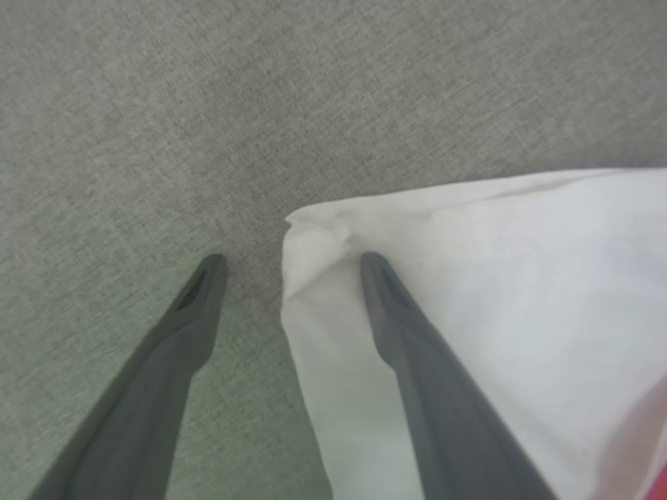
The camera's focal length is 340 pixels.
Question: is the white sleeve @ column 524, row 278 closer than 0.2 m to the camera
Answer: yes

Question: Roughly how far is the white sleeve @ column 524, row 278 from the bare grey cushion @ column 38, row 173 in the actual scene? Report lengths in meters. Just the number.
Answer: 0.154

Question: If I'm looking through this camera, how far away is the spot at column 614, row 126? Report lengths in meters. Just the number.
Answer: 0.107

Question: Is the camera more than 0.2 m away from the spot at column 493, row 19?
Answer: no

